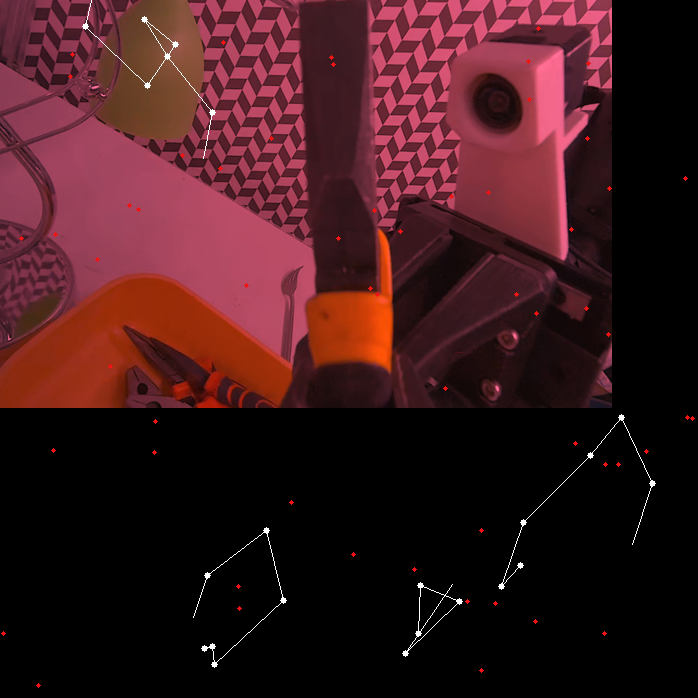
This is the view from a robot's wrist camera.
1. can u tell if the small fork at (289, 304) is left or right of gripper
left
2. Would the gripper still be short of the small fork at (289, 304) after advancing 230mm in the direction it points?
yes
